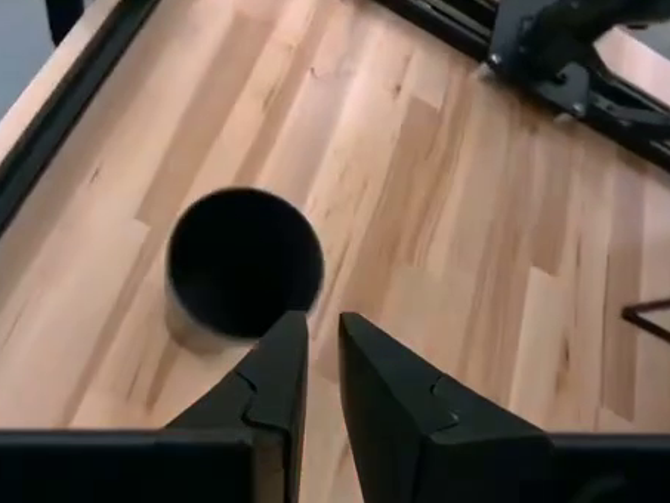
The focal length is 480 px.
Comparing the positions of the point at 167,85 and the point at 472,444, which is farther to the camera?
the point at 167,85

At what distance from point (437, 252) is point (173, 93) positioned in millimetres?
262

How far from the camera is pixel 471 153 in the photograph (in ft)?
1.604

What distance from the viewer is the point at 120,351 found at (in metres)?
0.307

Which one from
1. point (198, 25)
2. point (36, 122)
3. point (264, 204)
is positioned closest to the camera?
point (264, 204)

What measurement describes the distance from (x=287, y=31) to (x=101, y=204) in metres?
0.242

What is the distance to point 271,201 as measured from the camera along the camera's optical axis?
23.8cm

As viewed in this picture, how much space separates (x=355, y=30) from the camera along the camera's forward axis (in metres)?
0.481

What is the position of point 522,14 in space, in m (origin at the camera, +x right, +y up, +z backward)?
(0.202, 0.258, -0.541)

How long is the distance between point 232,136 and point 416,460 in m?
0.362

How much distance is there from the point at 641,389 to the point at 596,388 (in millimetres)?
55

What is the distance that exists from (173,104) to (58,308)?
0.601ft

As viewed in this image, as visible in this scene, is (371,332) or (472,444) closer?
(472,444)

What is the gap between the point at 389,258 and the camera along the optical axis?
0.414 meters

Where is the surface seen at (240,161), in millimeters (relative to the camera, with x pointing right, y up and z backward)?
(-78, 73, -385)

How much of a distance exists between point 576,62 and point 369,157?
28.3 cm

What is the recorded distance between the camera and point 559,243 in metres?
0.497

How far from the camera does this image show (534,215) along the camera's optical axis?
1.627ft

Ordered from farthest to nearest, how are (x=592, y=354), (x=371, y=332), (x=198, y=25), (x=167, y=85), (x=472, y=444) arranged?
(x=592, y=354)
(x=198, y=25)
(x=167, y=85)
(x=371, y=332)
(x=472, y=444)

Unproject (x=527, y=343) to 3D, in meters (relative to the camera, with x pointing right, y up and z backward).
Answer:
(0.169, -0.082, -0.442)

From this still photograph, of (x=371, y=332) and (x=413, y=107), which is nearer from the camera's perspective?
(x=371, y=332)

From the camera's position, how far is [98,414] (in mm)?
291

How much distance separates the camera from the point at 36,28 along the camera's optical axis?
4.013 feet
